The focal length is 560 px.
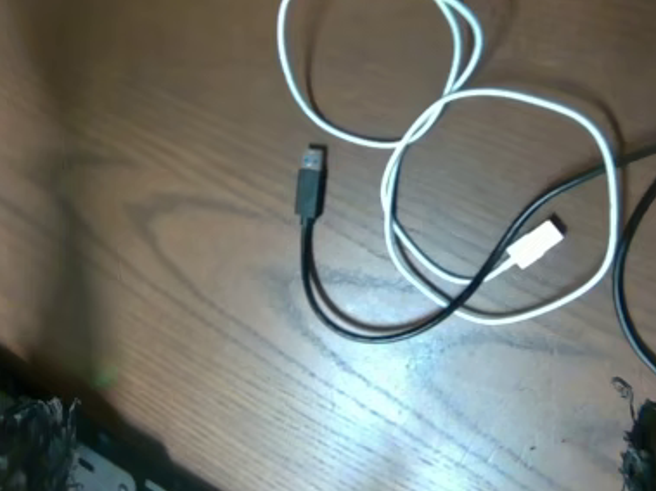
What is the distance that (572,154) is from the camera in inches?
10.81

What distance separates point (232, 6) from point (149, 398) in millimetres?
273

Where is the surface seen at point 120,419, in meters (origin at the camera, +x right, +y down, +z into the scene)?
(-0.156, 0.131, 0.421)

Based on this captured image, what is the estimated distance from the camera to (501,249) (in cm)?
29.2

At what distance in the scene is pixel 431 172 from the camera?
0.993 ft

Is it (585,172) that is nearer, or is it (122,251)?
(585,172)

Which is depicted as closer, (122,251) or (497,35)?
(497,35)

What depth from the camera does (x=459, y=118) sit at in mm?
293

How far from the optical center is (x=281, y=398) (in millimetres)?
362

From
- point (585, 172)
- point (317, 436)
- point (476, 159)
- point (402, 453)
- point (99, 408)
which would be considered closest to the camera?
point (585, 172)

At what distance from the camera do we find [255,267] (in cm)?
35.4

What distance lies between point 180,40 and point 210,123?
0.054 metres

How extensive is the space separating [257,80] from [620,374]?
0.841 feet

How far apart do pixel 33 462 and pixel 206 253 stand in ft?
0.926

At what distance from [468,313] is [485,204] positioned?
0.059m

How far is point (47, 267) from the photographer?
1.398 ft

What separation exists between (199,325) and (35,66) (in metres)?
0.219

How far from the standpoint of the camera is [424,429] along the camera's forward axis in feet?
1.071

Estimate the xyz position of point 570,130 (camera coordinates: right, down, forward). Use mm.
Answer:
(118, -56, 273)

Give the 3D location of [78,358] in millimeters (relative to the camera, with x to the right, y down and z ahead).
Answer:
(-190, 87, 428)

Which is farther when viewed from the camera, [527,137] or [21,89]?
[21,89]

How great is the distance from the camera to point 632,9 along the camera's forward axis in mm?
255

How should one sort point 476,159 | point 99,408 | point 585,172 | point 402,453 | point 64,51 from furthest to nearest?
point 99,408
point 64,51
point 402,453
point 476,159
point 585,172
